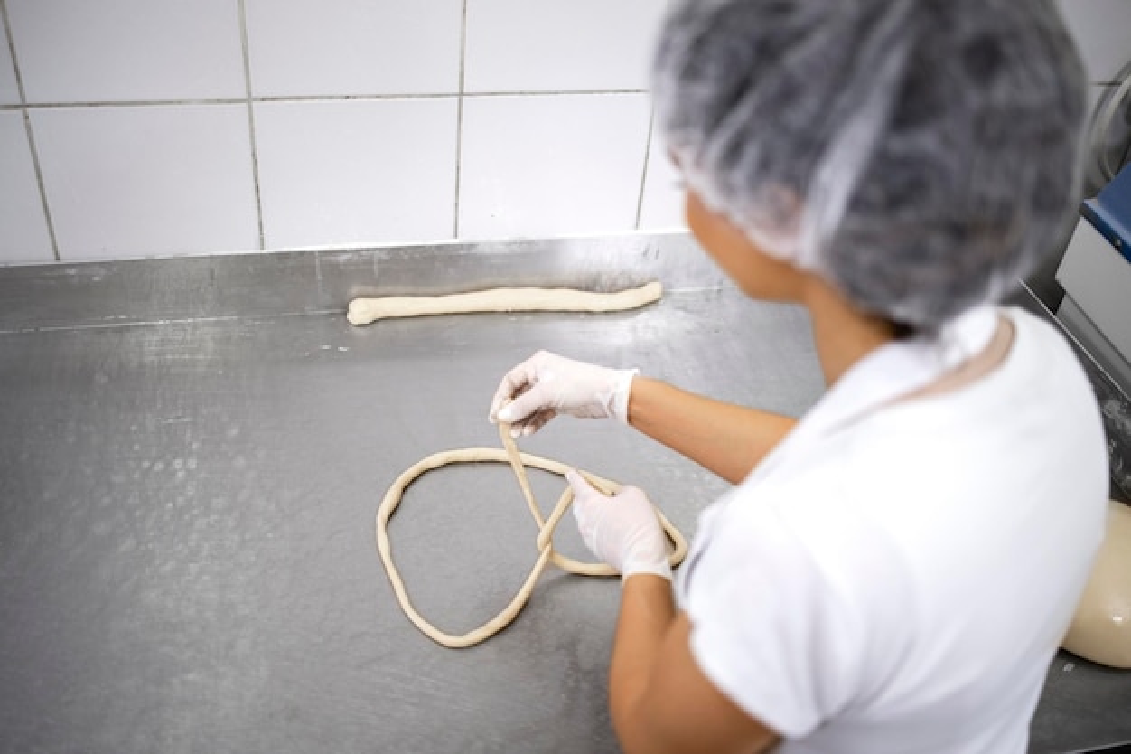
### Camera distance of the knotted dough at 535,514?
151.2 cm

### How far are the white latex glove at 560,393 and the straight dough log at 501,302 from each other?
31.2 cm

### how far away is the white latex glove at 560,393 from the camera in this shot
146.0 cm

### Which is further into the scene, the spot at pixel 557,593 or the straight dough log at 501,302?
the straight dough log at 501,302

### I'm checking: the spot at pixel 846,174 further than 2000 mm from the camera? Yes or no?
no

